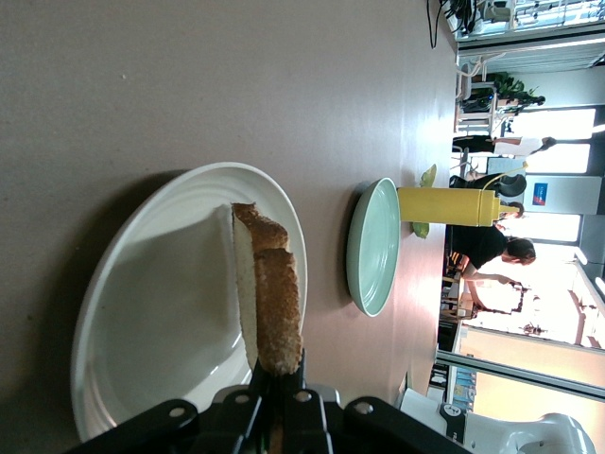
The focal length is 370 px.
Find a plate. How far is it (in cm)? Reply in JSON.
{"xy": [158, 333], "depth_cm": 19.5}
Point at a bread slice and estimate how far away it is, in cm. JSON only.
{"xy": [266, 265], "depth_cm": 14.3}
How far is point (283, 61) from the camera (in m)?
0.309
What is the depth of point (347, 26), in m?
0.425
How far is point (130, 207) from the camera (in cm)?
19.1
